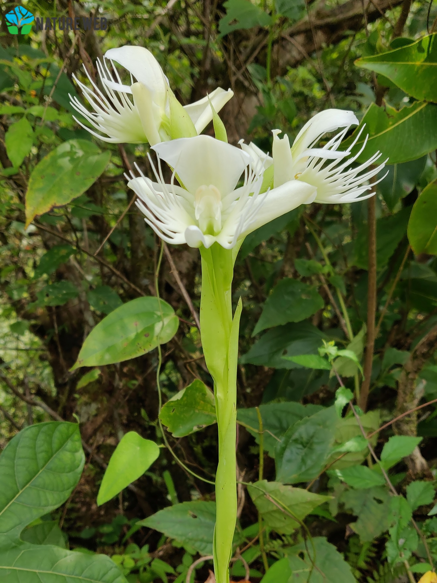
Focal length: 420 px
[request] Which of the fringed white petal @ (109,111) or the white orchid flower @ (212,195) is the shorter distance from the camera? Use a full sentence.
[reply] Comparing the fringed white petal @ (109,111) with the white orchid flower @ (212,195), the nearer to the camera is the white orchid flower.
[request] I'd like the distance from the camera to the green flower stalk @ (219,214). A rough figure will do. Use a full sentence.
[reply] The green flower stalk @ (219,214) is at a depth of 17 cm.
